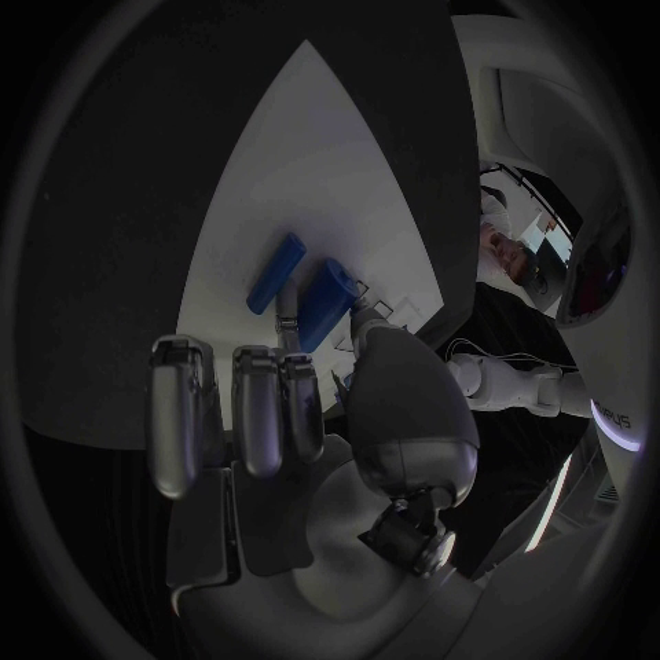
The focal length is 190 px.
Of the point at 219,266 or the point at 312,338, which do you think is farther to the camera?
the point at 312,338

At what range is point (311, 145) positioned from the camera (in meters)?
0.08

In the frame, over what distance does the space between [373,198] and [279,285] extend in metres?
0.08

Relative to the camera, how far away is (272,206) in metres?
0.09

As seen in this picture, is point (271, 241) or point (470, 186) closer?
point (271, 241)

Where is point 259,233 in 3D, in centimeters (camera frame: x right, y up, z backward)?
(-3.9, 4.6, -10.1)

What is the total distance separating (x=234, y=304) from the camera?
12.6cm

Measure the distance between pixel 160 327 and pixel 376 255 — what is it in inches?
7.32

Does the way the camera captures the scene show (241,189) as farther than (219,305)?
No

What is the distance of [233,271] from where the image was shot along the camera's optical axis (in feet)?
0.36

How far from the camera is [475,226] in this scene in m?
0.20

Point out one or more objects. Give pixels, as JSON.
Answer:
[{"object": "blue peg", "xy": [325, 304]}]

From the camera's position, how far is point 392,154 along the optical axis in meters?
0.10

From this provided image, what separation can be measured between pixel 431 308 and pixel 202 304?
1.144 feet

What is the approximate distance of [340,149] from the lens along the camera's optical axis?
0.284 ft

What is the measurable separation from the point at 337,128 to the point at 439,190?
0.12 metres

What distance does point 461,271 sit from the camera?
273 mm

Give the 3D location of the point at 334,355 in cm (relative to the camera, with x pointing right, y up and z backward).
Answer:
(1.4, -3.0, -26.1)
